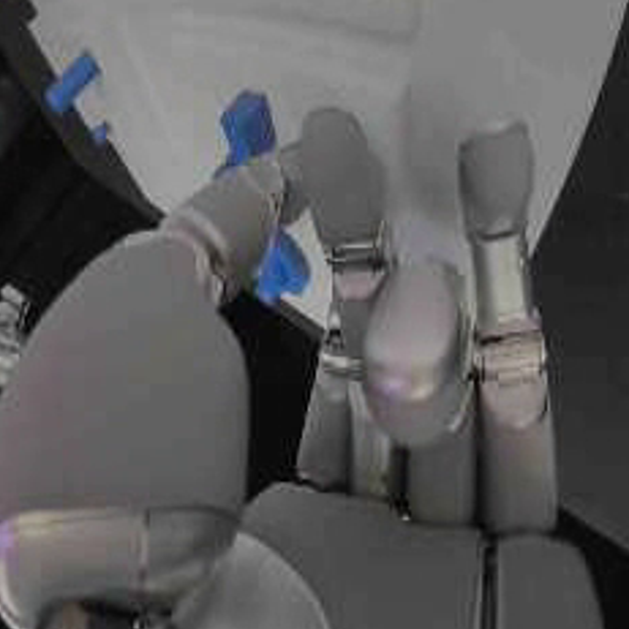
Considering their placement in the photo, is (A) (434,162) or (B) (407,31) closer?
(B) (407,31)

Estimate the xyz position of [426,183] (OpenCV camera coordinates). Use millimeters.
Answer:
(41, -37, 126)

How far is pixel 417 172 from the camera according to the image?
12.5 centimetres

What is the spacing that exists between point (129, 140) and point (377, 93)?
0.877ft

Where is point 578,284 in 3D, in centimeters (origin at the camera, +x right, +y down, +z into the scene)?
(10.3, -0.7, 12.1)

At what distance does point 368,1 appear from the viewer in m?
0.08

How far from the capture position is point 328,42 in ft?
0.35

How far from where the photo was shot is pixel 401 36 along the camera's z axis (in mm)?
92

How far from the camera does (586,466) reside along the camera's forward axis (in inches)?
8.26

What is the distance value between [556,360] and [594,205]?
85 mm

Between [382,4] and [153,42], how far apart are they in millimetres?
137

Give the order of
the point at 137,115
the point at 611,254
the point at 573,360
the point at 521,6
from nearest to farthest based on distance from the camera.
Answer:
1. the point at 521,6
2. the point at 611,254
3. the point at 573,360
4. the point at 137,115

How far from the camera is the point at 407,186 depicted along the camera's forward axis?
0.433 feet

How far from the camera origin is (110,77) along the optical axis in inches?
7.83

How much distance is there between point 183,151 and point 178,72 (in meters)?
0.07

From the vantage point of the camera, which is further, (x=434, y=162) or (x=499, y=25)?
(x=434, y=162)

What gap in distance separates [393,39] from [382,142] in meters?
0.03

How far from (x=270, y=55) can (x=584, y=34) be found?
9.9 centimetres

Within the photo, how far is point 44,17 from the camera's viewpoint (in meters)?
0.21

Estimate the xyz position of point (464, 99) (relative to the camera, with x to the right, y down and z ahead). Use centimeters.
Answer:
(4.5, -4.9, 9.5)

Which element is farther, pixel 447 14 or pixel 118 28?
pixel 118 28

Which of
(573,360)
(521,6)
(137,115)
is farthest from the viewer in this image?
(137,115)

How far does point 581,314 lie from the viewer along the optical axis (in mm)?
130
